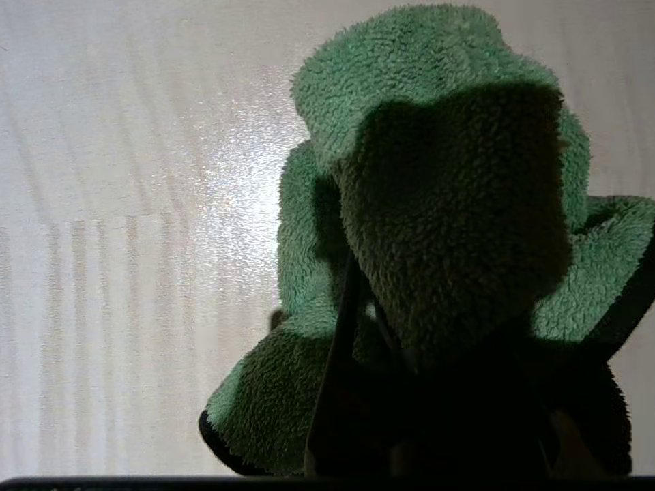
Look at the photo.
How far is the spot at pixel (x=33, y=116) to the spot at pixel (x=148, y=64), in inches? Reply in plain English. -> The segment joining the spot at pixel (x=33, y=116) and the spot at pixel (x=148, y=64) has a length of 1.7 inches.
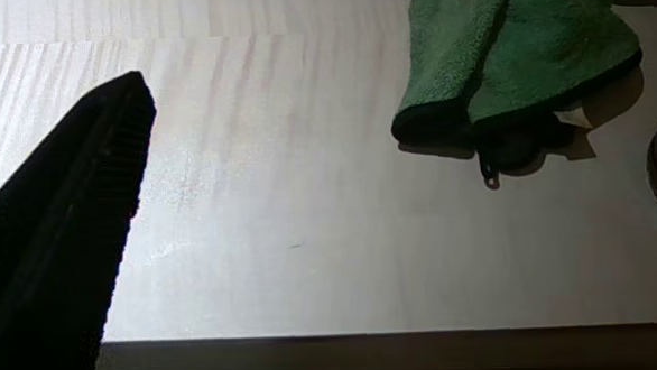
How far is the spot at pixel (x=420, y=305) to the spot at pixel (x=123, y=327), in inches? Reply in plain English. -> The segment joining the spot at pixel (x=420, y=305) and the spot at pixel (x=123, y=327) has a length of 6.6 inches.
